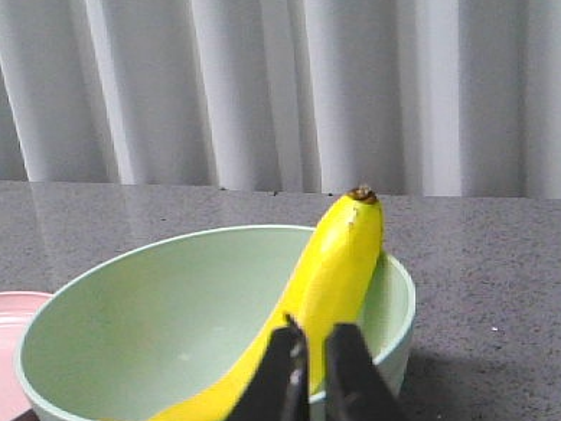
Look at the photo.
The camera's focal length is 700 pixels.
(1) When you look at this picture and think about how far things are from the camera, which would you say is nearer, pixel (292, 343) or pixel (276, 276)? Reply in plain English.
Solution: Checking pixel (292, 343) against pixel (276, 276), the one with less depth is pixel (292, 343).
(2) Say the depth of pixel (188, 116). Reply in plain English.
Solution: The distance from the camera to pixel (188, 116) is 85.2 cm.
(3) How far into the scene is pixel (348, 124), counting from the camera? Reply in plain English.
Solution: The camera sees pixel (348, 124) at a depth of 76.7 cm.
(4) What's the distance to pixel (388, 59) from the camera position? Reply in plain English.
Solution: Pixel (388, 59) lies at roughly 73.9 cm from the camera.
